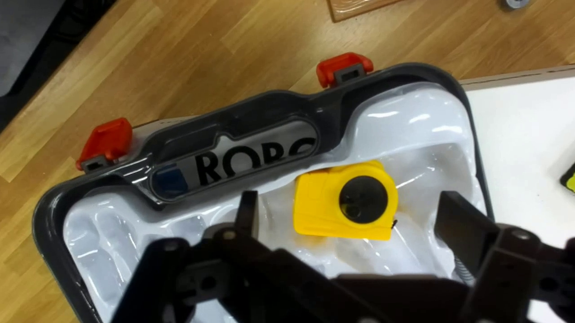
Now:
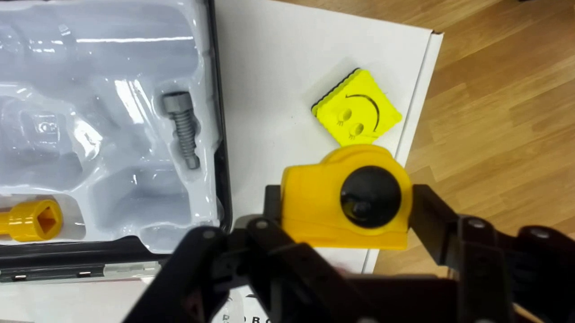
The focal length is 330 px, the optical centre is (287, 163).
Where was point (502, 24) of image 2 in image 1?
out of view
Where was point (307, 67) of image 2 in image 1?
[549, 141]
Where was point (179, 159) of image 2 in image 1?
hidden
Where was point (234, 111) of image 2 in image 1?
hidden
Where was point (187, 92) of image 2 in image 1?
hidden
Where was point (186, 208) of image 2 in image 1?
hidden
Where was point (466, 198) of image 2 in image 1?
out of view
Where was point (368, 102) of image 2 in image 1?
out of view
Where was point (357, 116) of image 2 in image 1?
out of view
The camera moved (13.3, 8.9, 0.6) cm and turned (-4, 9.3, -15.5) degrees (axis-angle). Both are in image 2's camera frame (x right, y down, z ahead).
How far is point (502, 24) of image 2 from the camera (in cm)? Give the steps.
In image 1: out of view, so can't triangulate
Depth by eye ≈ 36.6 cm
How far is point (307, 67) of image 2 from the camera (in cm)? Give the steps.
In image 1: (549, 141)
Lens distortion: small
Without the rotation = (549, 141) rotated by (4, -9.3, 15.5) degrees = (471, 178)
Shift in x = 471 - 307 = 164 px
Pixels from centre = 471 - 287 = 184 px
Depth = (focal length × move right - pixels from centre × move ahead) / shift = (330 × 13.3 - 184 × 0.6) / 164 = (4389 - 110.4) / 164 = 4278.6 / 164 = 26.1 cm
